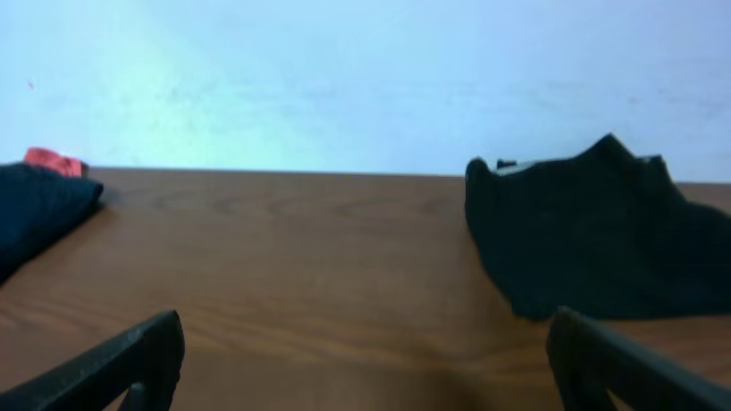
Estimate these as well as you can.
Question: Which one is more in the foreground, the surface at (424, 30) or the surface at (344, 134)?
Answer: surface at (424, 30)

Question: What is the Euclidean distance between the surface at (355, 25) and the surface at (424, 30)? Use cm. Just the number.
Answer: 9.4

Question: What's the distance from my viewpoint to the surface at (355, 25)? Use cm. Just the number.
Answer: 50.9

Question: How far from the camera would you say the surface at (668, 27) is? Use cm. Just the number.
Answer: 45.1

Question: Quick one: the surface at (354, 340) nearer the lens than the surface at (229, 233)?
Answer: yes

Question: How far is the surface at (354, 340) located from the surface at (344, 134)? Use cm. Just the number.
Answer: 34.1

Question: If you measured straight from the surface at (229, 233) to the surface at (592, 29) with a ruler, what would you get? Use cm. Just the number.
Answer: 55.8

